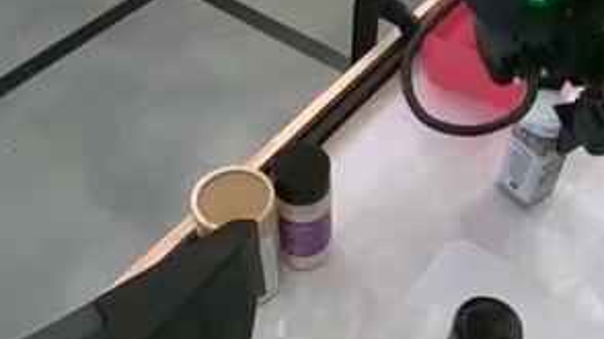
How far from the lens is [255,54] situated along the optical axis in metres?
2.048

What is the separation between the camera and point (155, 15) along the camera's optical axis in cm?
218.0

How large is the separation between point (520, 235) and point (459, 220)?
56 millimetres

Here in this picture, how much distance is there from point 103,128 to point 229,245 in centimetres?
185.7

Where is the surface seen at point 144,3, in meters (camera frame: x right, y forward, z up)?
(-0.508, 2.231, 0.548)

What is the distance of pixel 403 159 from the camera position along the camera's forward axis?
0.643 m

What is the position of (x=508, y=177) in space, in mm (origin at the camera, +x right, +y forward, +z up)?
(191, 597, -8)

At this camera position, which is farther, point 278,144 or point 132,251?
point 132,251

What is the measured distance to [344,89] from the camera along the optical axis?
68.8cm

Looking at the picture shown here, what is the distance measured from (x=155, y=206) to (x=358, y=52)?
1.011 m

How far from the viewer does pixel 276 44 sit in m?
2.073

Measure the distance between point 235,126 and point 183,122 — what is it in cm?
14.3

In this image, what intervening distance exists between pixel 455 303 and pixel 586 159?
216 millimetres

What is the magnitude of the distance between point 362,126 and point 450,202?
0.408 feet

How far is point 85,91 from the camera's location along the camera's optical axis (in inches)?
77.68

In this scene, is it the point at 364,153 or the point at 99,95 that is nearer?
the point at 364,153

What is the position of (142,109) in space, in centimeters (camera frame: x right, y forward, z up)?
(-43.7, 191.6, 16.8)

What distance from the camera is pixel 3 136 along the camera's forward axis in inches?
73.76

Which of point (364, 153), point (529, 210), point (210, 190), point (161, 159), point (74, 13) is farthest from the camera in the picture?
point (74, 13)

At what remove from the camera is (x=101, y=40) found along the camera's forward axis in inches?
83.16

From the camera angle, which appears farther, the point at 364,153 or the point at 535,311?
the point at 364,153

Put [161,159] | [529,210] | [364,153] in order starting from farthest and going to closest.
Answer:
[161,159] → [364,153] → [529,210]

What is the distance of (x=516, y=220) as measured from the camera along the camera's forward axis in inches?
23.26
